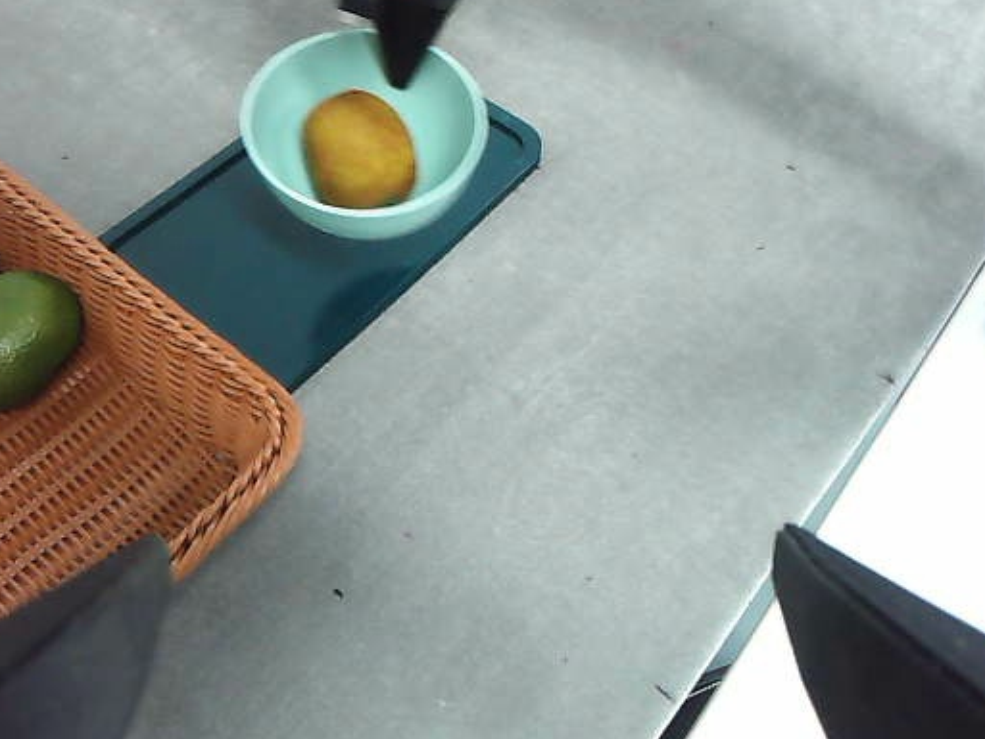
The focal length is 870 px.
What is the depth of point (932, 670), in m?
0.09
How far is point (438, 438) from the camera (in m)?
0.47
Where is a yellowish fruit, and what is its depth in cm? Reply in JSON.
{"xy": [360, 146], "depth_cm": 49.8}
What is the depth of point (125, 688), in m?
0.11
